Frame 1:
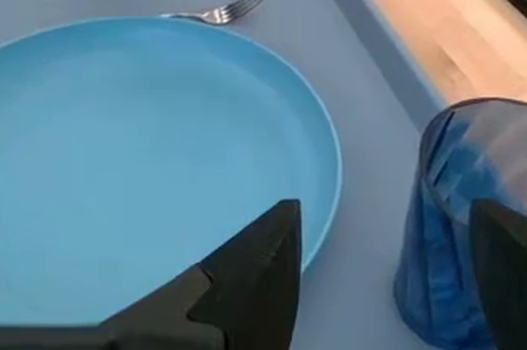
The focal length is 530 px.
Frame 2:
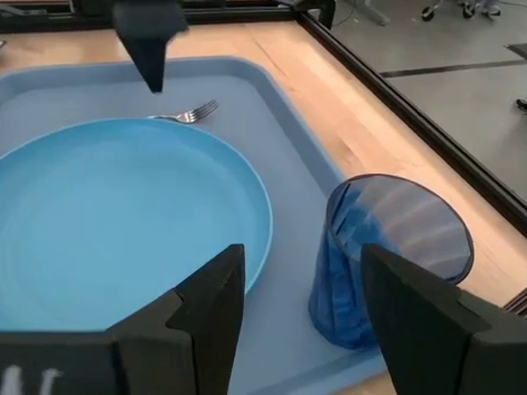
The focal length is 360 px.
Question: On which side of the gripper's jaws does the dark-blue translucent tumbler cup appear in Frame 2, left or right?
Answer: right

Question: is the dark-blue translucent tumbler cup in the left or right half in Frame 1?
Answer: right

